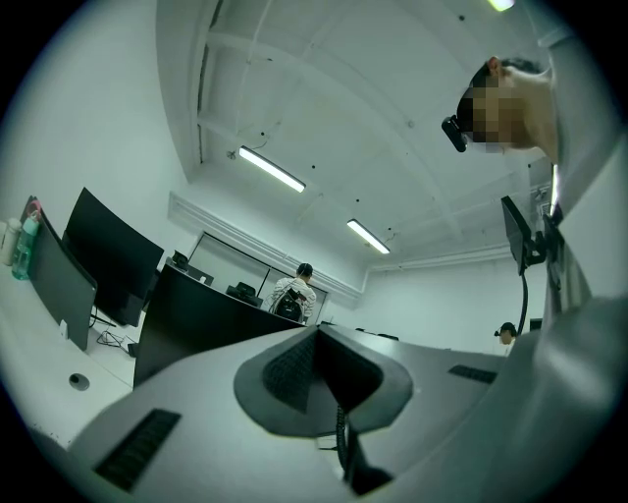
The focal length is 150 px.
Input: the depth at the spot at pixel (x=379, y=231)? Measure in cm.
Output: ~325.4 centimetres.
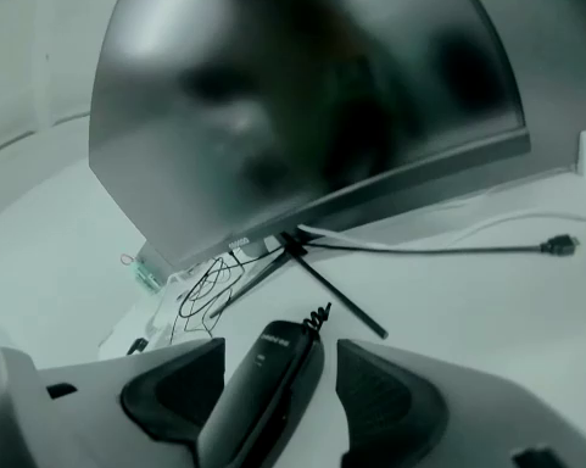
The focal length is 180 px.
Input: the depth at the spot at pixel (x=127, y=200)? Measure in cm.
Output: ~28.2 centimetres.
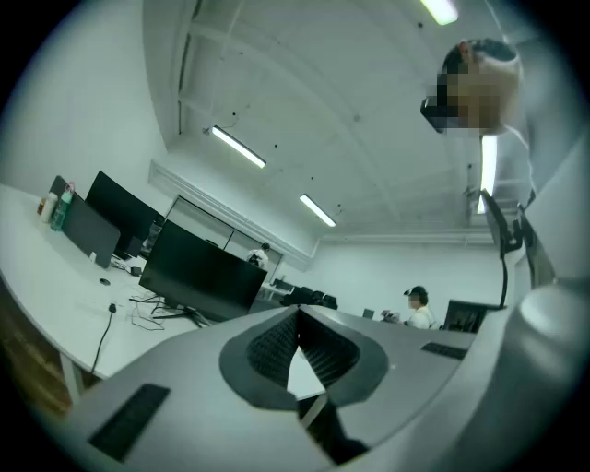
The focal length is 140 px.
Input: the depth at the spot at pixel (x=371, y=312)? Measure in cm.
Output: ~202.5 centimetres.
